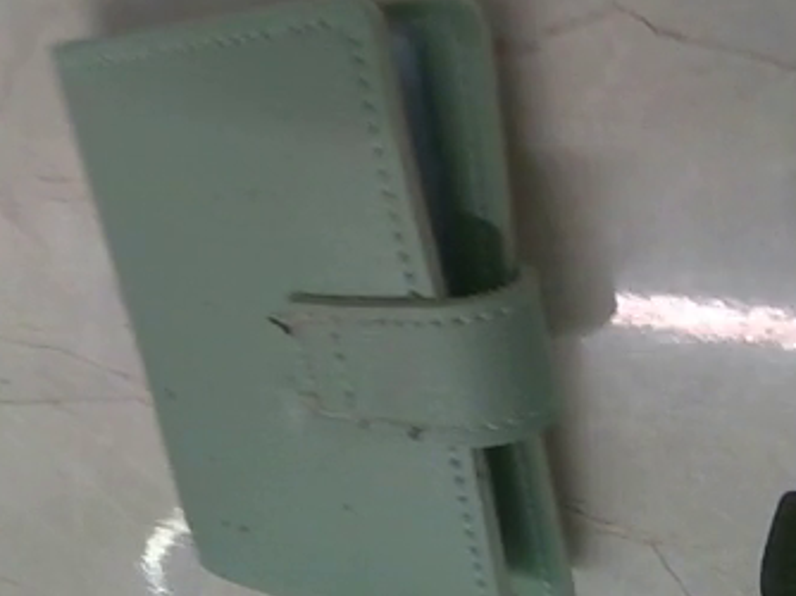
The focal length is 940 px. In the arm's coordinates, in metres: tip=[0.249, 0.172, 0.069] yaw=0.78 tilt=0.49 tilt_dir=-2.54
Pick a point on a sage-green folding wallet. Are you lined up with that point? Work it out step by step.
Sage-green folding wallet: pixel (296, 163)
Spot straight below the gripper: (518, 359)
Error right in the picture ≈ -0.033 m
Error up in the picture ≈ 0.024 m
Picture right, in the arm's axes = (cos(yaw), sin(yaw)) = (cos(0.78), sin(0.78)) = (0.711, 0.703)
Picture up, in the arm's axes = (-sin(yaw), cos(yaw)) = (-0.703, 0.711)
Move = error right × picture right + error up × picture up = -0.033 × (0.711, 0.703) + 0.024 × (-0.703, 0.711) = (-0.040, -0.006) m
Goal = tip + move = (0.249, 0.172) + (-0.040, -0.006) = (0.209, 0.166) m
Length of the move = √((-0.040)² + (-0.006)²) = 0.040 m
Lined up (within 0.02 m)? 0.040 ≥ 0.02, so no
